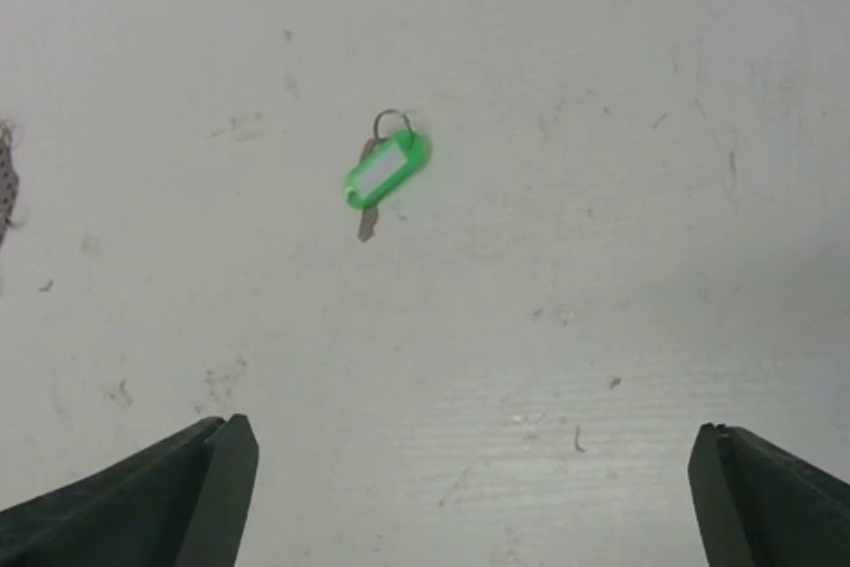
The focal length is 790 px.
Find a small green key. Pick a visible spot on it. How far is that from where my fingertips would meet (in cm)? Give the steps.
Where the fingertips would meet: pixel (469, 436), depth ≈ 14.9 cm
Small green key: pixel (397, 156), depth ≈ 37.9 cm
Ahead = object depth − fingertip depth = 37.9 − 14.9 = 23.0 cm
Right of the fingertips ≈ -3.9 cm
Down from the fingertips ≈ -10.7 cm
Total distance = √(ahead² + right² + down²) = √(23.0² + (-3.9)² + (-10.7)²) = 25.7 cm
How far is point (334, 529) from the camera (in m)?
0.355
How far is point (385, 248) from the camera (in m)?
0.376
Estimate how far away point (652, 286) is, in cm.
32.3
